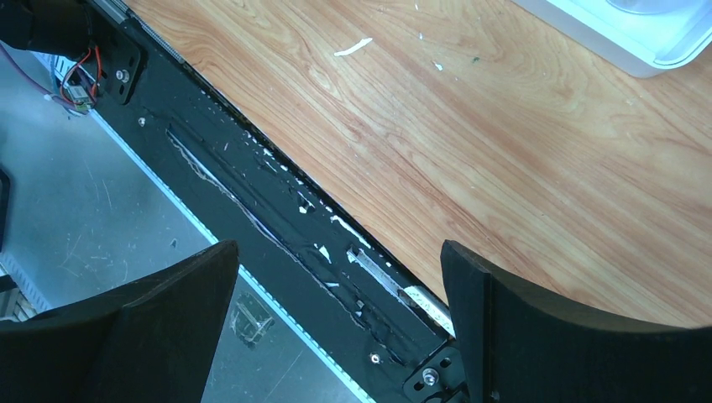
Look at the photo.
dist the wooden table at pixel [470, 126] to the spot at [536, 375]: 8.3 in
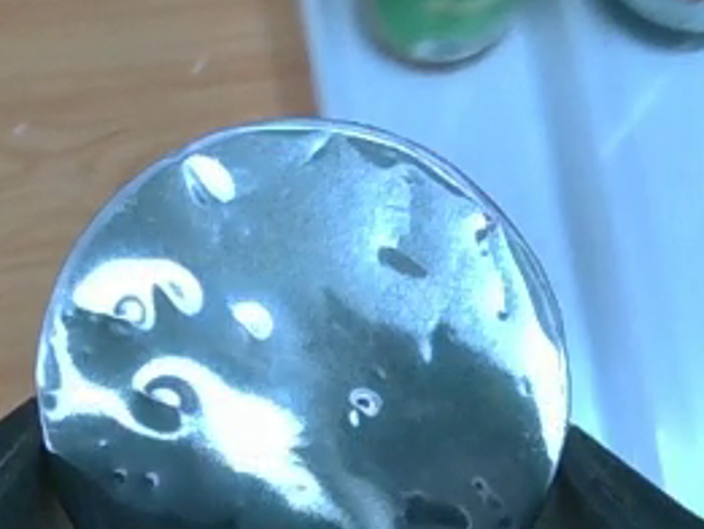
dist the spot at [195, 31] to the spot at [6, 514]: 12.3 in
